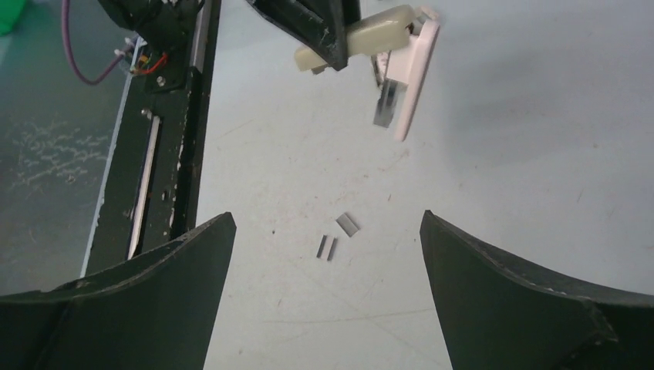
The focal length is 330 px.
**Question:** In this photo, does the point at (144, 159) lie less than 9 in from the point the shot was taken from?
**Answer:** No.

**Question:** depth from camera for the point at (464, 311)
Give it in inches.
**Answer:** 4.0

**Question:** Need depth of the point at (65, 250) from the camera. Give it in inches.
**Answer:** 17.7

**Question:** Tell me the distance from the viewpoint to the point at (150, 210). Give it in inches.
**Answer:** 17.4

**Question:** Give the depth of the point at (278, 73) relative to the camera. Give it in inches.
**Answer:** 18.7

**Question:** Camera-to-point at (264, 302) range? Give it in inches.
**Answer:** 14.1

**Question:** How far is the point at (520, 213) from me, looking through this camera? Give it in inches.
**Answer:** 12.9

